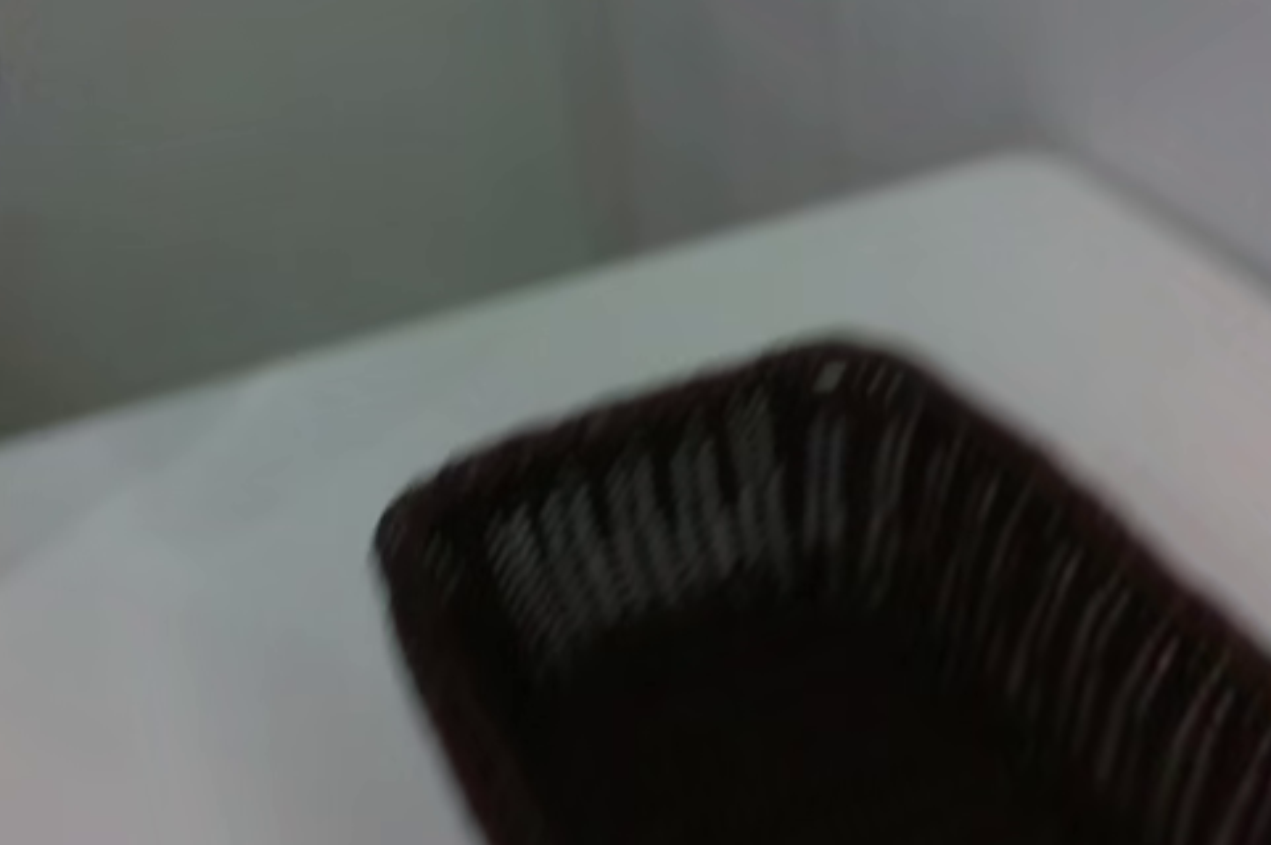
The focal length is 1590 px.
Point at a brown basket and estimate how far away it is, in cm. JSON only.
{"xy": [772, 611], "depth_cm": 55.2}
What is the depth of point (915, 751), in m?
0.502
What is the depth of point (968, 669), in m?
0.516
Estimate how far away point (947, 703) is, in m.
0.514
